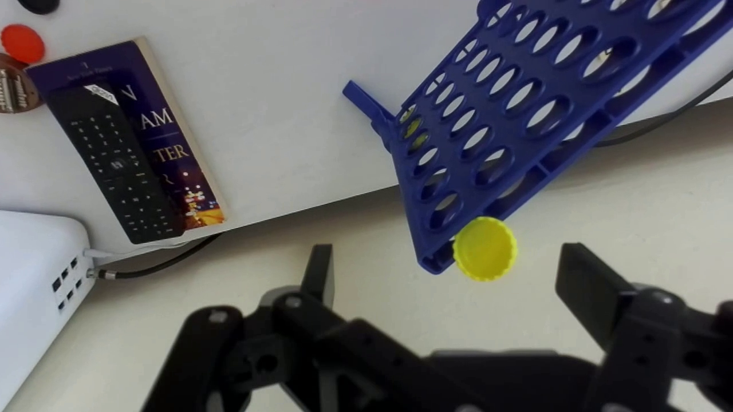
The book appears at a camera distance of 15.7 inches.
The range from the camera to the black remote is 15.0 inches.
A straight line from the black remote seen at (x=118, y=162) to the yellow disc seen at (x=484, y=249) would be 13.4 inches long.
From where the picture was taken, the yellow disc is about 8.1 inches away.
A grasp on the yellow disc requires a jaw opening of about 1.2 inches.
